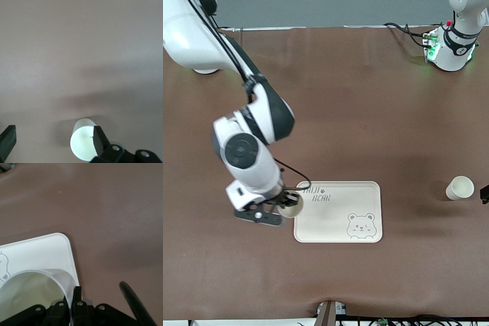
> What planar move lines the claw up with the cup seen at (82, 143), no forward motion?
52 mm to the right and 76 mm down should do it.
> how far ahead along the gripper direction is the cup seen at (82, 143)
About 109 mm along the axis.
